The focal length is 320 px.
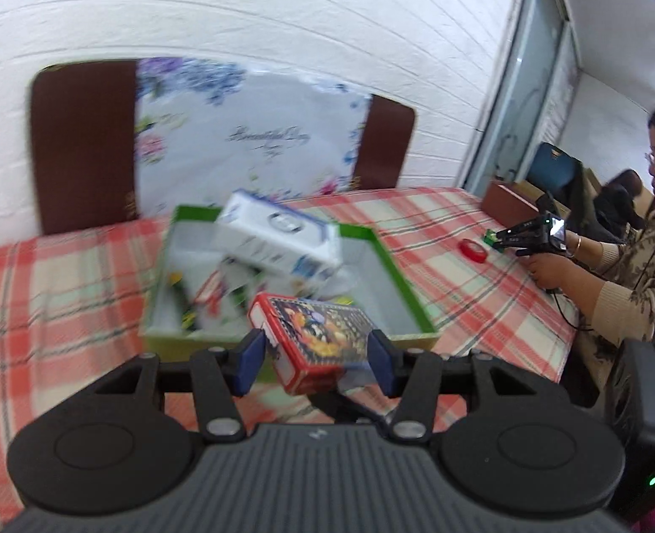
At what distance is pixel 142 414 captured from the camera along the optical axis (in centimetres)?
5.7

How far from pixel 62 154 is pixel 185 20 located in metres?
0.261

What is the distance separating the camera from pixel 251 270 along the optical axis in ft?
0.966

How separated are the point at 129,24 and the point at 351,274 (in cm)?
50.1

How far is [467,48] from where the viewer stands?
0.765m

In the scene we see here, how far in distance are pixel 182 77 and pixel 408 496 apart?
0.496m

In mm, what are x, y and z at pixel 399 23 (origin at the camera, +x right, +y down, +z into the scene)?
(173, -563, 558)

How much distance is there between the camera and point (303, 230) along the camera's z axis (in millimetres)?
301

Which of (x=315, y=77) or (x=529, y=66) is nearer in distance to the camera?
(x=315, y=77)

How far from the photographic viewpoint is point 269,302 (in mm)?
155

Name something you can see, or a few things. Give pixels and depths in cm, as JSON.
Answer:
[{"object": "tilted white carton", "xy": [278, 240], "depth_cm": 27.2}, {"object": "plaid tablecloth", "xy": [71, 278], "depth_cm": 29.1}, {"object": "open green tray", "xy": [402, 286], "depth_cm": 37.5}]

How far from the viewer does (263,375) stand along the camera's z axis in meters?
0.268

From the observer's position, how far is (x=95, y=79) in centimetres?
27.6

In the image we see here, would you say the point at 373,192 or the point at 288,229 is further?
the point at 373,192

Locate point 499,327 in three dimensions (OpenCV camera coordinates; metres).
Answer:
(0.281, 0.100, 0.453)

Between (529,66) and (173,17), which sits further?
(529,66)

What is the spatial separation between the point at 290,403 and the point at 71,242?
1.228ft

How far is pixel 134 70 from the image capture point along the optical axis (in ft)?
1.012
